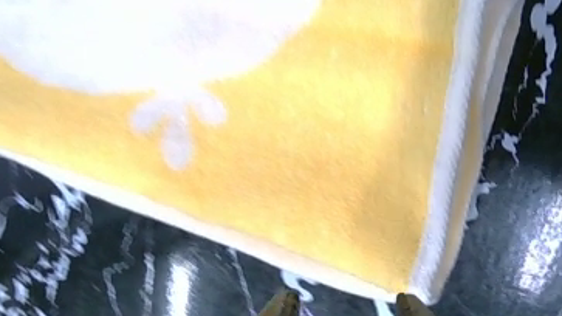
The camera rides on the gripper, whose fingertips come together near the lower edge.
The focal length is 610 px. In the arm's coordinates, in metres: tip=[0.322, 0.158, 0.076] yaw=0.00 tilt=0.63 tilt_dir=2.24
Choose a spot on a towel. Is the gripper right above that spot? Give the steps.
Towel: pixel (265, 73)
Going straight down, the gripper lands at: (408, 238)
Error right in the image ~ -0.048 m
Error up in the image ~ 0.048 m
Image right, in the arm's axes = (cos(yaw), sin(yaw)) = (cos(0.00), sin(0.00)) = (1.000, 0.000)
Image up, in the arm's axes = (-sin(yaw), cos(yaw)) = (0.000, 1.000)
Move = error right * image right + error up * image up = -0.048 * (1.000, 0.000) + 0.048 * (0.000, 1.000) = (-0.048, 0.048) m
New position = tip + move = (0.322, 0.158) + (-0.048, 0.048) = (0.274, 0.206) m
Length of the move = sqrt((-0.048)**2 + 0.048**2) = 0.068 m
Lined up (within 0.02 m)? 0.068 >= 0.02, so no
